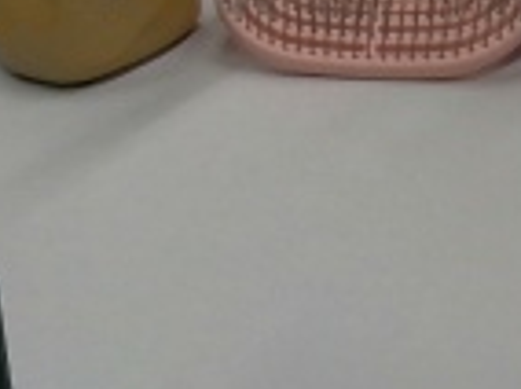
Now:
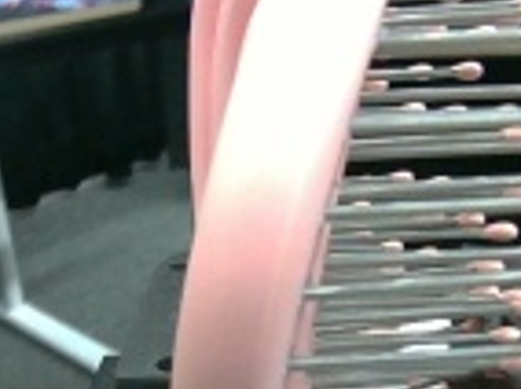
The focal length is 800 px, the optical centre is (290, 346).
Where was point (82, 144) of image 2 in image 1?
out of view
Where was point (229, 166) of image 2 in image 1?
out of view
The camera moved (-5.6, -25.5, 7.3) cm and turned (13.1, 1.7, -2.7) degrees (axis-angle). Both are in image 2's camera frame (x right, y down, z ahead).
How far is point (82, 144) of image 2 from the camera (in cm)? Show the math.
Same point in image 1: out of view, so can't triangulate
Depth by eye: about 238.1 cm
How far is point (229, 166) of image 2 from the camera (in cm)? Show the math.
Same point in image 1: out of view, so can't triangulate
Depth by eye: about 6.4 cm
